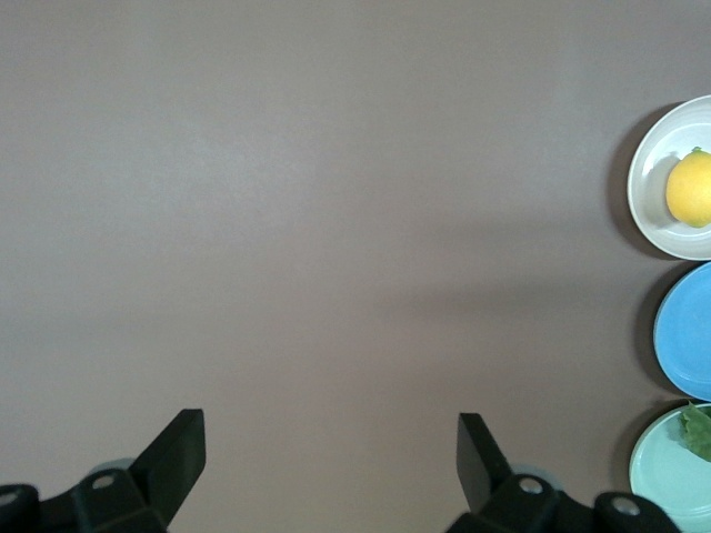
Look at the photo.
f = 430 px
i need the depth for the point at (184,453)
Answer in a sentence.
In this image, the depth of the point at (184,453) is roughly 0.136 m.
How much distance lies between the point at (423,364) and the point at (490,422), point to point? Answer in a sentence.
A straight line from the point at (423,364) to the point at (490,422) would be 0.127 m long.
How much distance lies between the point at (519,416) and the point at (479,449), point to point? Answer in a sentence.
Taking depth into account, the point at (519,416) and the point at (479,449) are 0.526 m apart.
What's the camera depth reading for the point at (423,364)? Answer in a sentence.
The point at (423,364) is at a depth of 0.582 m.
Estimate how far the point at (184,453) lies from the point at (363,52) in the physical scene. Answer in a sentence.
The vector from the point at (363,52) to the point at (184,453) has a length of 0.504 m.
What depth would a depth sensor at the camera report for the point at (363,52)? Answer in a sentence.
Looking through the camera, the point at (363,52) is about 0.518 m away.
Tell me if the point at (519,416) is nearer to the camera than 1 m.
Yes
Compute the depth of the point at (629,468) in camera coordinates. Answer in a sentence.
The point at (629,468) appears at a camera distance of 0.600 m.
